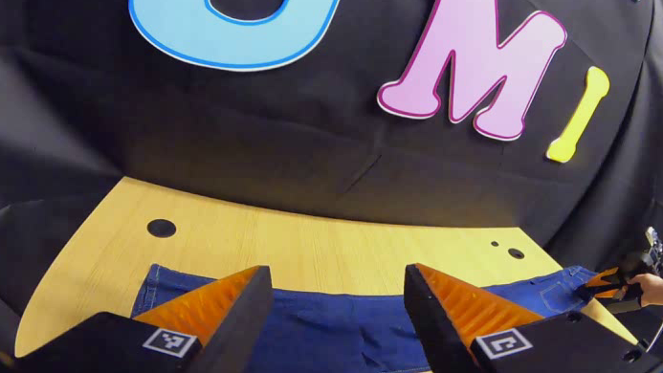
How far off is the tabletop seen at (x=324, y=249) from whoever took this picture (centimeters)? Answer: It's about 58.9 centimeters away.
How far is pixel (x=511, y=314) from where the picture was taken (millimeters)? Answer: I'd say 94 millimeters.
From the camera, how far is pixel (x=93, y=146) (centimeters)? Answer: About 45.0 centimeters.
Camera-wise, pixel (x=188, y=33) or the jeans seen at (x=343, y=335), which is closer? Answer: pixel (x=188, y=33)
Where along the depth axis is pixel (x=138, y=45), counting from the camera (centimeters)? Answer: Pixel (x=138, y=45) sits about 33.7 centimeters away.
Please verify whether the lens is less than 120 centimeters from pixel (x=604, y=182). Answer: yes
